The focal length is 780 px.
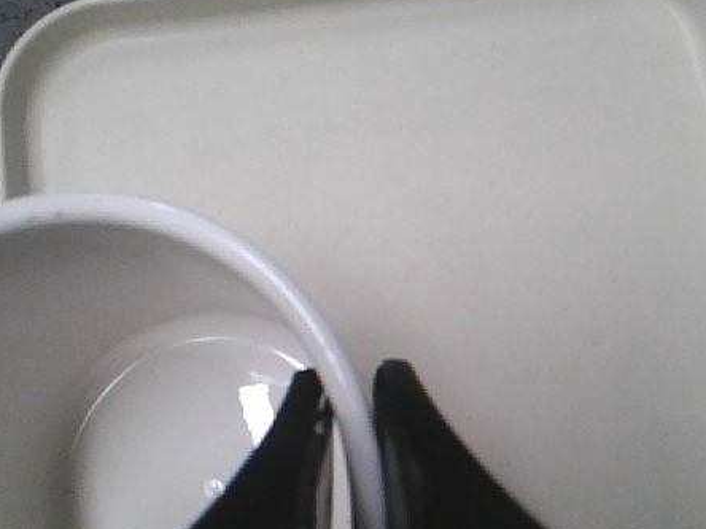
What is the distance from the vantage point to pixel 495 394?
22.3cm

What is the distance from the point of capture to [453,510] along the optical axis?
7.8cm

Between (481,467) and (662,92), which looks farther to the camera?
(662,92)

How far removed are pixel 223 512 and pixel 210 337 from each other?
0.317ft

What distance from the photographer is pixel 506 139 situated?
0.782 ft

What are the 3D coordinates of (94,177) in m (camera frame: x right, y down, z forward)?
(-0.076, -0.026, 0.228)

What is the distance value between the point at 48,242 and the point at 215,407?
0.06 metres

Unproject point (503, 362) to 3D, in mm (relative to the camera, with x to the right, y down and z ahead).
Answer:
(43, 28, 225)

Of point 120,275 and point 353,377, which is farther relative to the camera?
point 120,275

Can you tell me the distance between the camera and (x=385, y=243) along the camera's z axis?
230mm

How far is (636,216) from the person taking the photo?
23.6 cm

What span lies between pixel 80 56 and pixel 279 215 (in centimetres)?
7.7

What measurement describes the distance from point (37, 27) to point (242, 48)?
0.06 metres

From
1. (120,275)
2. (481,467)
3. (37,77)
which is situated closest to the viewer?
(481,467)

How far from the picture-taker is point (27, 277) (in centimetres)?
13.4

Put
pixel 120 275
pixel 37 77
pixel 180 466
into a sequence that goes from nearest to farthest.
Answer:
pixel 120 275 → pixel 180 466 → pixel 37 77

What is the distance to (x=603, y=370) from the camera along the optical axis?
0.23 metres

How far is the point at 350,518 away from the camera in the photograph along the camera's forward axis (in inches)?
3.84

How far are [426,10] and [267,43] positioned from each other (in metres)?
0.05

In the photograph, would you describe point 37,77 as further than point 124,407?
Yes

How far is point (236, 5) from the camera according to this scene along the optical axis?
23.4 centimetres

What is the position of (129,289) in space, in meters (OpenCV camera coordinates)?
(-0.043, 0.005, 0.150)
